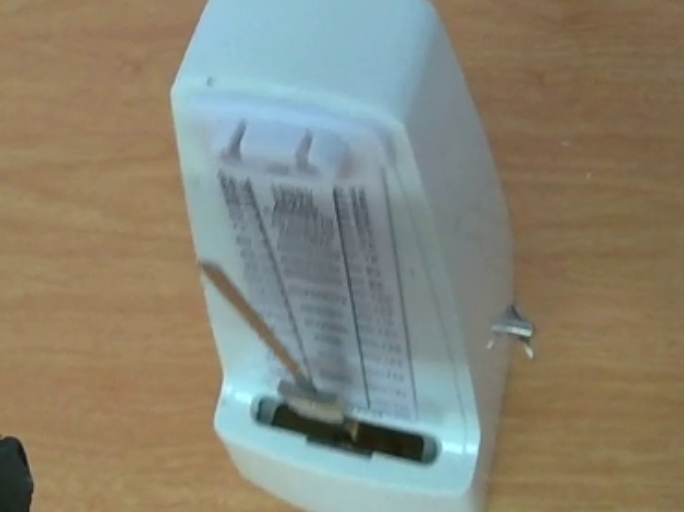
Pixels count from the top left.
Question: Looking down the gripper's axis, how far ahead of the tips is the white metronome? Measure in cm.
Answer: 4.1 cm

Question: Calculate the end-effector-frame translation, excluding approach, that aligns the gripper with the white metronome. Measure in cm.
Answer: Left: 0.2 cm, up: 2.0 cm

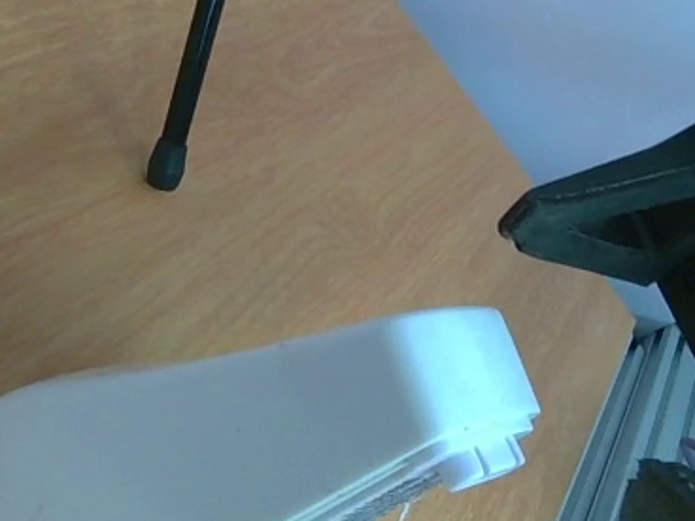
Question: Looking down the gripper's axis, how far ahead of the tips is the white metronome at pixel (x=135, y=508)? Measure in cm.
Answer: 6.4 cm

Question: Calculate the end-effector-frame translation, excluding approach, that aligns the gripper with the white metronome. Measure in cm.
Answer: Left: 3.6 cm, down: 6.8 cm

